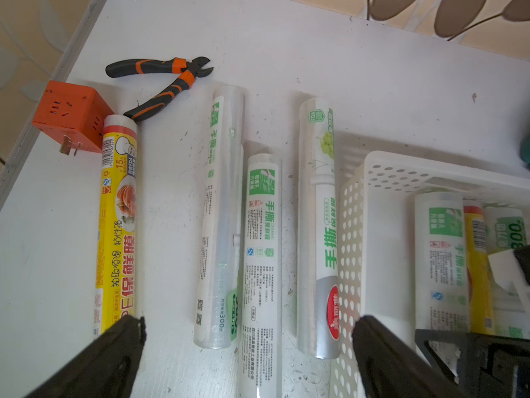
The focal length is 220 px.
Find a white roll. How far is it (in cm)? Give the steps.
Position in the image: (217, 298)
Edges: (214, 348), (229, 86)
Size in the image = sqrt((229 - 214)^2 + (348 - 86)^2) = 262 px
Real size: about 29.6 cm
Depth = focal length * real size / size in the image = 220 * 29.6 / 262 = 24.9 cm
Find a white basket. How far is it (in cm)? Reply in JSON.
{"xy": [377, 205], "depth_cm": 32.8}
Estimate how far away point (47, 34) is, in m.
0.370
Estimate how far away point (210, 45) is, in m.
0.379
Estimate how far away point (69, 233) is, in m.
0.292
